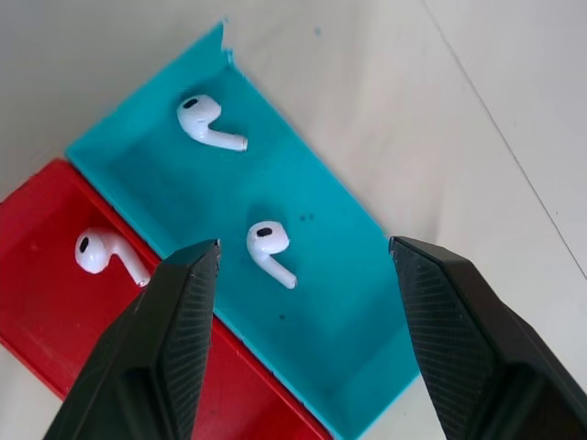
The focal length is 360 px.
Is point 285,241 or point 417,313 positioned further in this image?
point 285,241

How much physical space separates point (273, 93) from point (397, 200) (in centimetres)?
9.6

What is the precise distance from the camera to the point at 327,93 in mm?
210

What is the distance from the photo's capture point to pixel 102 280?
0.18 meters

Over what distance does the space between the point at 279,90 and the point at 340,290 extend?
0.12m

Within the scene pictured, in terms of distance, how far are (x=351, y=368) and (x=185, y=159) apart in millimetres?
145

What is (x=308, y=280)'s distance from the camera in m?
0.20

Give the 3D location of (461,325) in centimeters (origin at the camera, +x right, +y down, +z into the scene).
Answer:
(3.1, 1.9, 6.6)

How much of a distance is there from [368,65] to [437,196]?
0.09 meters

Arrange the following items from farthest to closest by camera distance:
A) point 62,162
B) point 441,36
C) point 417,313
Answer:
point 441,36
point 62,162
point 417,313

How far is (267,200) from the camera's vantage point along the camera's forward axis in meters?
0.20

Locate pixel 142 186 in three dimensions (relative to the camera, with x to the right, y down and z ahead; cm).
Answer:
(-7.5, -1.7, 18.3)

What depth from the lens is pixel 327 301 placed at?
204 mm

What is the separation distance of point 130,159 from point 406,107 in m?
0.16

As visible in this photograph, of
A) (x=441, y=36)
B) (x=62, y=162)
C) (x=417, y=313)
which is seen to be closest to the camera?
(x=417, y=313)

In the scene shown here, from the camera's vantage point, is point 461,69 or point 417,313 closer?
point 417,313

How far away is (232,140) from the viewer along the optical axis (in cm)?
18.4

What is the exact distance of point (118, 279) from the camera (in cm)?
18.4

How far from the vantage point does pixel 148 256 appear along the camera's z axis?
166 mm

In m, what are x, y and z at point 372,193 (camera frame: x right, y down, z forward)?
(0.048, -0.015, 0.215)

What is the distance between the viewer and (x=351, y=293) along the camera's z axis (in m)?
0.21

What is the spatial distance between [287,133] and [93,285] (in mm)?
128

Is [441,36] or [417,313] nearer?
[417,313]
